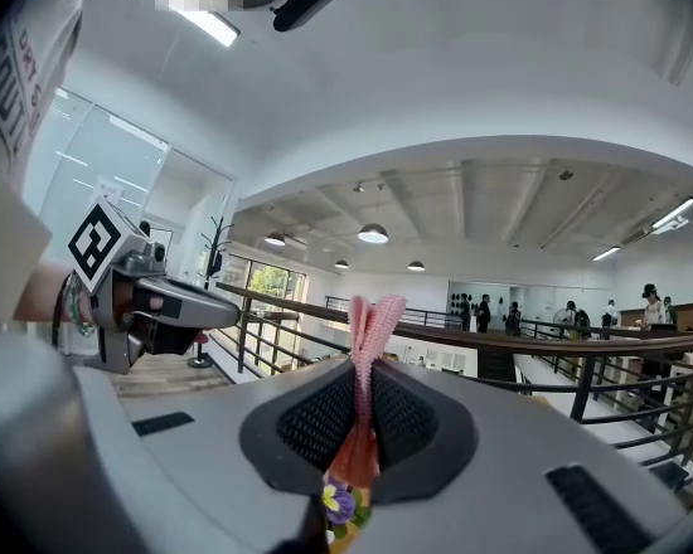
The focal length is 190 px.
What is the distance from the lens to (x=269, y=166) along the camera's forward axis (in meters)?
1.970

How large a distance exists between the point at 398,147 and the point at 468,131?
0.436 metres

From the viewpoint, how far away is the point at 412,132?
100.2cm

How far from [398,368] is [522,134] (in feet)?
4.429

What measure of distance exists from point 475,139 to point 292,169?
5.023ft

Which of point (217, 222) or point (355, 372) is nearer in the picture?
point (355, 372)

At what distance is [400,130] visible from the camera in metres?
1.061

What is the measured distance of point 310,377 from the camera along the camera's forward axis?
0.083 m

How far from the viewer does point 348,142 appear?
131.1cm

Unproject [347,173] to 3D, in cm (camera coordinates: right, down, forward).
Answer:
(-0.6, -81.4, 138.2)

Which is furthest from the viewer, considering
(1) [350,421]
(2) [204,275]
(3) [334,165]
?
(2) [204,275]

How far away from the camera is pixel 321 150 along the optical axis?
4.839 ft

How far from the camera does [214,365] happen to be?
1782 mm

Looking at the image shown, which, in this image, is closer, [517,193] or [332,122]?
[332,122]

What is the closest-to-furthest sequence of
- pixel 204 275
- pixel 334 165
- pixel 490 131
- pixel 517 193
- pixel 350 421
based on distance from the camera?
1. pixel 350 421
2. pixel 490 131
3. pixel 334 165
4. pixel 204 275
5. pixel 517 193

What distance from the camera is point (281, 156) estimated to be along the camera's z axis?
187.2 centimetres

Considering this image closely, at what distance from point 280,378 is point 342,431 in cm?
4.5

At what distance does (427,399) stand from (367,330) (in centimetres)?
5.1

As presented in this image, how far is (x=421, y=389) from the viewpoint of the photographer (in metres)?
0.068

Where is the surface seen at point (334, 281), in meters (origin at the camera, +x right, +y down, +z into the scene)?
(-0.435, 0.160, 6.912)

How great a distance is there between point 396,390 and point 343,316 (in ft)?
3.492

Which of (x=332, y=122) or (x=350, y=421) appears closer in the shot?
(x=350, y=421)

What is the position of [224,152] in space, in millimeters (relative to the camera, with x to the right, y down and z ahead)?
(-1485, -1451, 1853)
